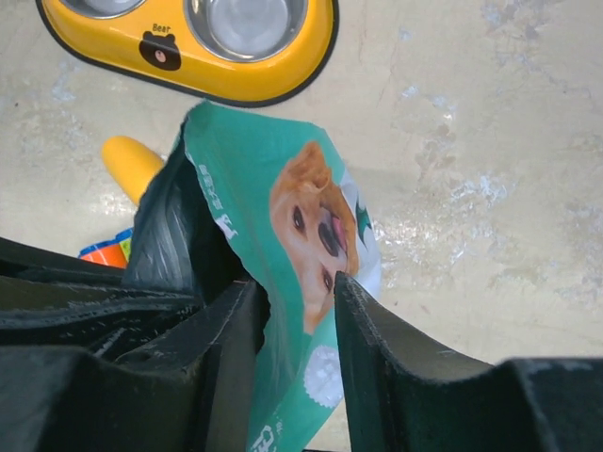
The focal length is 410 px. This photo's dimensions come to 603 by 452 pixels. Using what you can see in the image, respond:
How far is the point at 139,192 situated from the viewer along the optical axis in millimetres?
472

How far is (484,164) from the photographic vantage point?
0.50m

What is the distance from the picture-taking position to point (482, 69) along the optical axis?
50.1 centimetres

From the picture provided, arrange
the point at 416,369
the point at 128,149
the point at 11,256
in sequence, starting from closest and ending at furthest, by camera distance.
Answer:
the point at 416,369
the point at 11,256
the point at 128,149

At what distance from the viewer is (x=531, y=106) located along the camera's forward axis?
19.67 inches

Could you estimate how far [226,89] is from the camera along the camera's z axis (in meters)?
0.49

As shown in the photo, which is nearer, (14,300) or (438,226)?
(14,300)

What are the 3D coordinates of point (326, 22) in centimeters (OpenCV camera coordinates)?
(2.9, -24.2, 48.6)

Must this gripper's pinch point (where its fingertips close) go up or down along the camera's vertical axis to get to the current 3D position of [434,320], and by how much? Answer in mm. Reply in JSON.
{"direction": "down", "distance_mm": 89}

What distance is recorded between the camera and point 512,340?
502 mm

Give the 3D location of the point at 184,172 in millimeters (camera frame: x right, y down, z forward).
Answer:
(-40, -18, 140)

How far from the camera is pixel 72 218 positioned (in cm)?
51.0

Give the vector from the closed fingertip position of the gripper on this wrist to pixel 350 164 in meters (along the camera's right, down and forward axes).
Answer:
(0.062, -0.104, 0.355)

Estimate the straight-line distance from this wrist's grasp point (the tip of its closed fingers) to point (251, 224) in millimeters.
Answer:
34

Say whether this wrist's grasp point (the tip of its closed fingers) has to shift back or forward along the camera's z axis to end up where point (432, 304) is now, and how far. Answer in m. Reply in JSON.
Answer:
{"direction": "forward", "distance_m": 0.355}

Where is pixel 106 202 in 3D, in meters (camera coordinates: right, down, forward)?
(-0.244, -0.029, 0.509)

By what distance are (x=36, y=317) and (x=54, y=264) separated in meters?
0.02

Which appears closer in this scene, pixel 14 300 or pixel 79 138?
pixel 14 300

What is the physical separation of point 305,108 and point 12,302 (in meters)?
0.45

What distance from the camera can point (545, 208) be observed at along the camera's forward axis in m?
0.50

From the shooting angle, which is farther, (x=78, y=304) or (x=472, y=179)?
(x=472, y=179)

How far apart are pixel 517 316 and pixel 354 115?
1.048 feet

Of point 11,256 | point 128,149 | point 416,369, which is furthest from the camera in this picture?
point 128,149

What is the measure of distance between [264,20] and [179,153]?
0.42 meters

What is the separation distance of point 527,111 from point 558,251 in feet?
0.58

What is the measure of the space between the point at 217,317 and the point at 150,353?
0.03 metres

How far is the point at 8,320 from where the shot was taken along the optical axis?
0.09m
